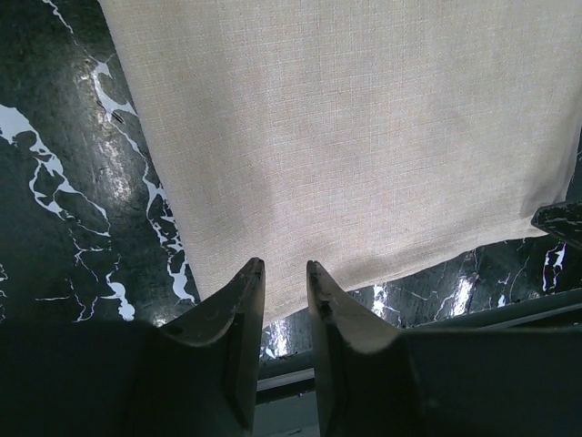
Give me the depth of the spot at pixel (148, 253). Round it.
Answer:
Approximately 19 cm
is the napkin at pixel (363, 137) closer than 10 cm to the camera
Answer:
Nope
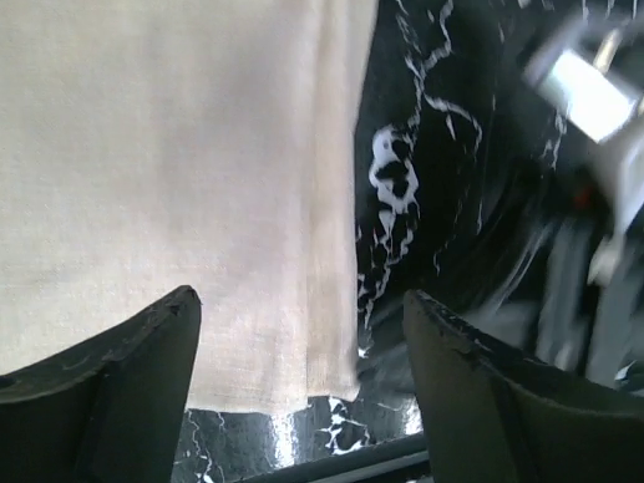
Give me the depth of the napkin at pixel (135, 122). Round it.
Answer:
Approximately 19 cm
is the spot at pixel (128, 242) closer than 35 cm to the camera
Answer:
Yep
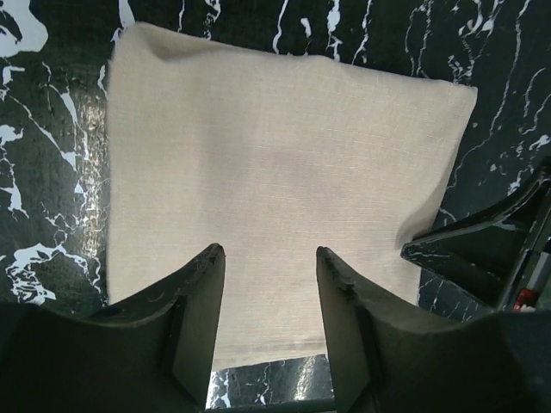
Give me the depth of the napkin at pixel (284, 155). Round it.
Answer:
Approximately 24 cm
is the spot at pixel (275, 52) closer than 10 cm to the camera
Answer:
Nope
